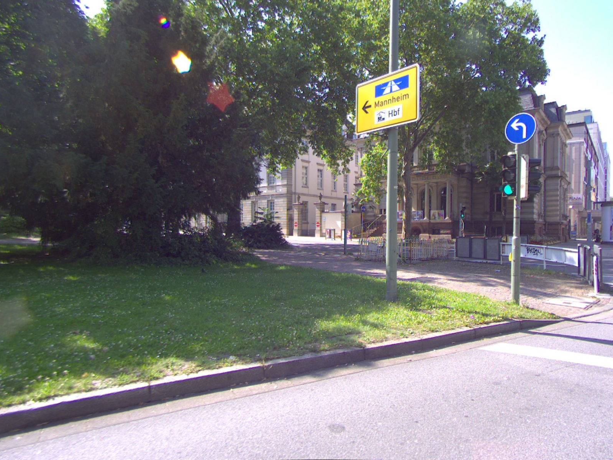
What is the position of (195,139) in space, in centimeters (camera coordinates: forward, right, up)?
(1353, -391, 306)

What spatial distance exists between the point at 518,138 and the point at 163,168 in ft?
30.5

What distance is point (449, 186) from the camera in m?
37.2

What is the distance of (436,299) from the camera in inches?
284

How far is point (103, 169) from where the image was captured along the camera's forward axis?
1000 centimetres

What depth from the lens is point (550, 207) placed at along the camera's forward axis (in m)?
38.2

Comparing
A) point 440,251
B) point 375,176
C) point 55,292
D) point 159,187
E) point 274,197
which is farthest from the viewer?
point 274,197

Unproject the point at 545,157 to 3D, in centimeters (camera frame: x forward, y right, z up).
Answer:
(3863, 2523, 736)

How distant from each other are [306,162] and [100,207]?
42278 millimetres

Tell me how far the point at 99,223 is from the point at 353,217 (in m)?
36.3

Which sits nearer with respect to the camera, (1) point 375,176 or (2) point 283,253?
(2) point 283,253

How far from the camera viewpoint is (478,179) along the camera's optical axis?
37.3 meters

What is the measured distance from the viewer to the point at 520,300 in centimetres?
740

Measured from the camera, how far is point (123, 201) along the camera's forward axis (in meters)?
12.5

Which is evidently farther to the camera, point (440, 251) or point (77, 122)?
point (440, 251)

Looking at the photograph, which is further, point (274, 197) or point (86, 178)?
point (274, 197)

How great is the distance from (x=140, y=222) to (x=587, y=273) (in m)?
13.2

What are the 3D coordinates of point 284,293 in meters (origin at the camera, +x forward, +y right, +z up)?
(7.58, -0.44, -1.23)

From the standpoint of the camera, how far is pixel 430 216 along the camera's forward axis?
36.1 meters

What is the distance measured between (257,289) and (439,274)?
560 cm

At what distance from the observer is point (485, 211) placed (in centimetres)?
3675

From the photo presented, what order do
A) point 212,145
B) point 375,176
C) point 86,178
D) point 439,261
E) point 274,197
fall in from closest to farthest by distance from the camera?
point 86,178 < point 212,145 < point 439,261 < point 375,176 < point 274,197

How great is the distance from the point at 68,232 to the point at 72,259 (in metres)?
3.52
